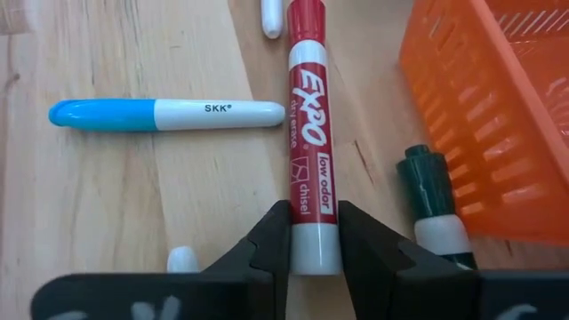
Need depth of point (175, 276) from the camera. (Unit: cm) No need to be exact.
roughly 4 cm
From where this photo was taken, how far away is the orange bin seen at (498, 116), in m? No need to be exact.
roughly 0.08 m
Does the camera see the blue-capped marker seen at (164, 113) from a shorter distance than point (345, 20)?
yes
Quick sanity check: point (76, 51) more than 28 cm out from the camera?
no
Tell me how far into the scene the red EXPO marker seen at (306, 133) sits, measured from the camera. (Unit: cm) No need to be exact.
roughly 10 cm
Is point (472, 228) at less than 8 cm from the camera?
no
